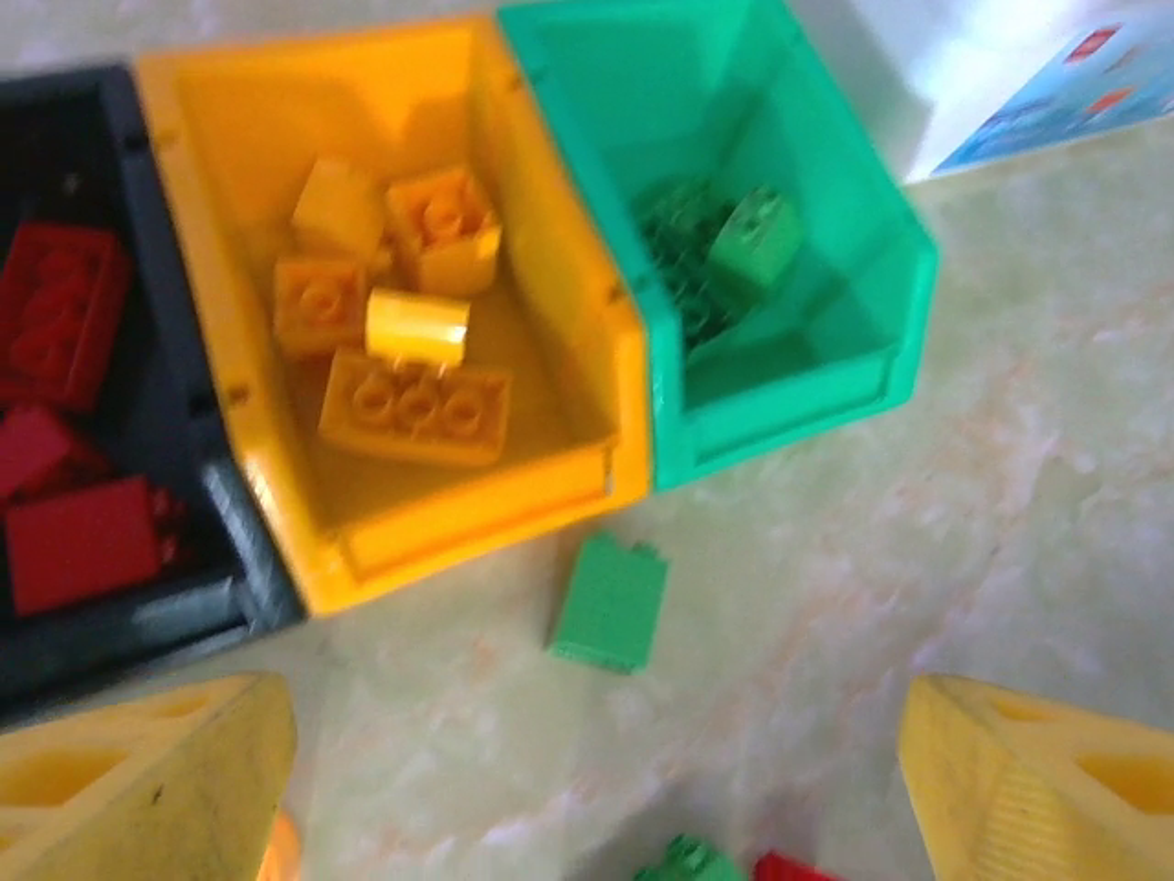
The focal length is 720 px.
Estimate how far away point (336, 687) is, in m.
0.247
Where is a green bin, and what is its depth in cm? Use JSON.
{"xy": [787, 395], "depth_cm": 26.7}
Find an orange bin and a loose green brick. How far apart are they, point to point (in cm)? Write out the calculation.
Orange bin: at (459, 535), depth ≈ 23.5 cm
Loose green brick: at (609, 601), depth ≈ 24.3 cm
Gap across the image ≈ 5.4 cm
Depth gap = 24.3 − 23.5 = 0.8 cm
Distance = √(gap across the image² + depth gap²) = √(5.4² + 0.8²) = 5.5 cm
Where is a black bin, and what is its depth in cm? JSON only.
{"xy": [110, 634], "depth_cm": 20.1}
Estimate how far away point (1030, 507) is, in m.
0.324
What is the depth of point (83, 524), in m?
0.217
